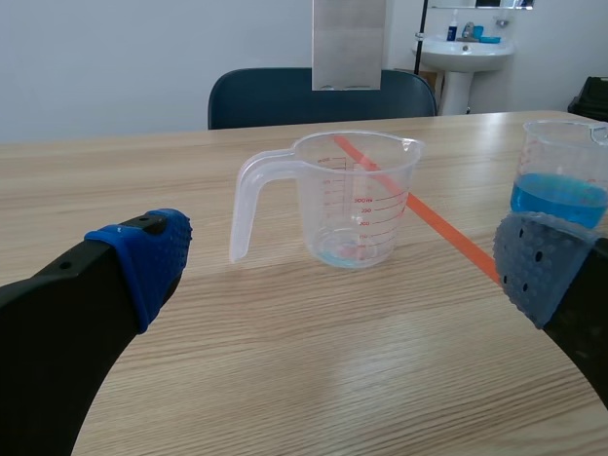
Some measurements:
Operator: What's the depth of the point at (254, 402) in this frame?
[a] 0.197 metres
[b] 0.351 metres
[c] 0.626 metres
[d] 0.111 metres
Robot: a
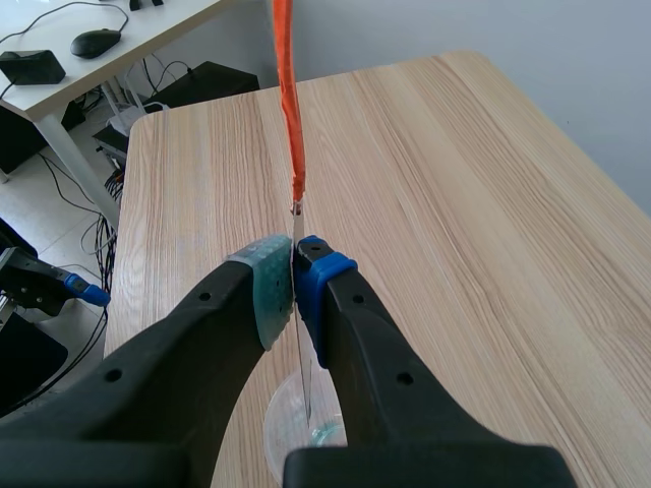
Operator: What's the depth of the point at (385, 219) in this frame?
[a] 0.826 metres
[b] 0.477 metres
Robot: b
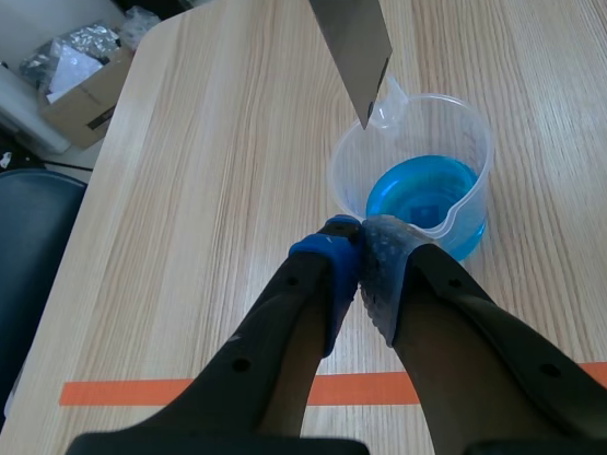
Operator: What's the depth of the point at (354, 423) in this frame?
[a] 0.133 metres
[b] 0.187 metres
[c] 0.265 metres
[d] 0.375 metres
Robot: c
